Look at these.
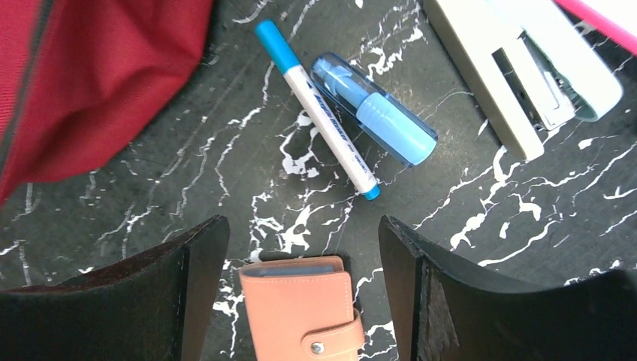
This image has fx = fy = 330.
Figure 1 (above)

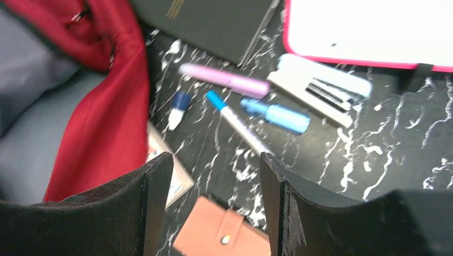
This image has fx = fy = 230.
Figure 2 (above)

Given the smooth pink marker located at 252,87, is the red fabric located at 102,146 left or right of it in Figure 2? left
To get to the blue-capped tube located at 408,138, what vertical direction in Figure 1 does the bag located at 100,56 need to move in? down
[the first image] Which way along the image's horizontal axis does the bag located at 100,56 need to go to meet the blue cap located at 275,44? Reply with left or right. right
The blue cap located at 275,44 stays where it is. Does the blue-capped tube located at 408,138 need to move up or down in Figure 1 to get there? up
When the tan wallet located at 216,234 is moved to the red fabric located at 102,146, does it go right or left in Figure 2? left
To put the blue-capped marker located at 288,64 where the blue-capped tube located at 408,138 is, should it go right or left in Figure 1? right
